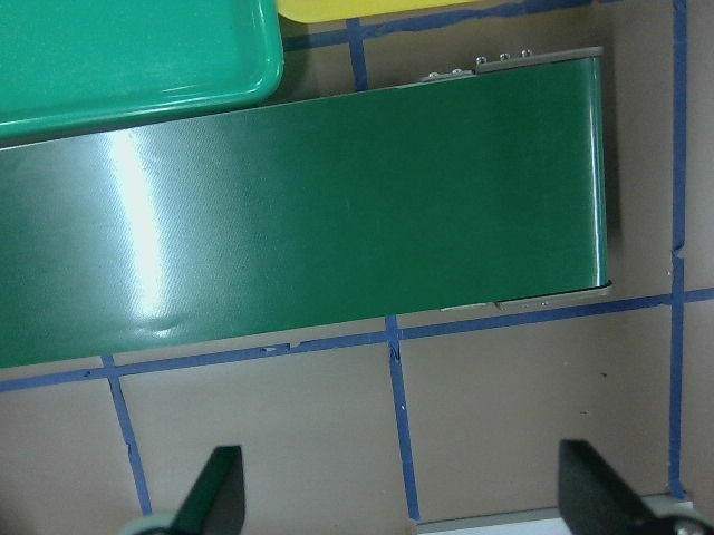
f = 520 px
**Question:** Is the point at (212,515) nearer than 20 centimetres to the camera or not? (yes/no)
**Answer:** yes

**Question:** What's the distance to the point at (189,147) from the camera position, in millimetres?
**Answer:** 332 millimetres

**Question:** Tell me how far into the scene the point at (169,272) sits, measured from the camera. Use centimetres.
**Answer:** 35.1 centimetres

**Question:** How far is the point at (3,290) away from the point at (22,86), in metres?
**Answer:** 0.154 metres

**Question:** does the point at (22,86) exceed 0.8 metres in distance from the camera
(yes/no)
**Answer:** no

